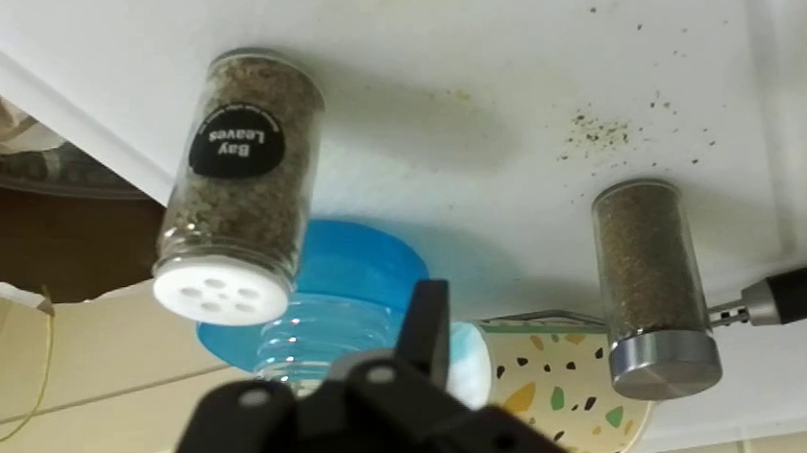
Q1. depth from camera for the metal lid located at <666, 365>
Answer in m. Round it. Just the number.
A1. 0.27

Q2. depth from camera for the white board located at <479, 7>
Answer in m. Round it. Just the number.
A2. 0.23

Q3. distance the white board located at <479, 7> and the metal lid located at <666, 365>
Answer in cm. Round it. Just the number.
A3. 15

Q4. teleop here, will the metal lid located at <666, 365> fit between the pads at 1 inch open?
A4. no

